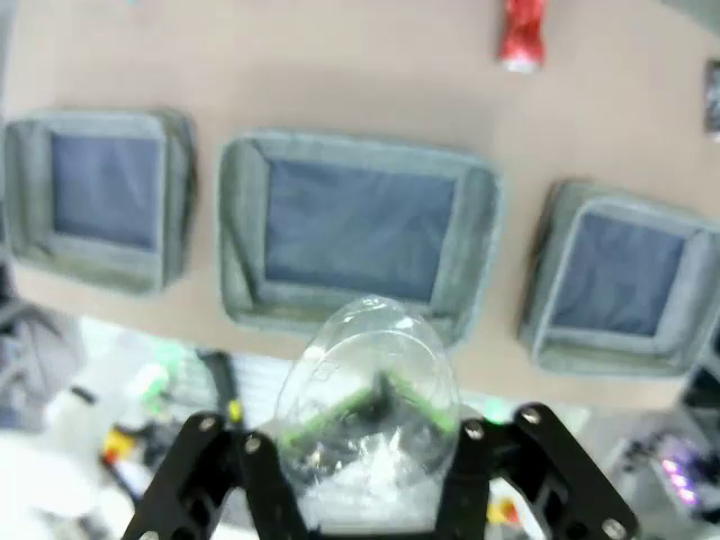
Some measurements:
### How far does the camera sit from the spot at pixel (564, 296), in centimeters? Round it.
49 centimeters

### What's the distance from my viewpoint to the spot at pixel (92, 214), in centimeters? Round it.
49 centimeters

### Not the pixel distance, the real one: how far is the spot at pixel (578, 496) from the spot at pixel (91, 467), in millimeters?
653 millimeters

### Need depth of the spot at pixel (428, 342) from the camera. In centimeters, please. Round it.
13 centimeters

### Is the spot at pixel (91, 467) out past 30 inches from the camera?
no

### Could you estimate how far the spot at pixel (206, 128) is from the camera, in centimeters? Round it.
45 centimeters

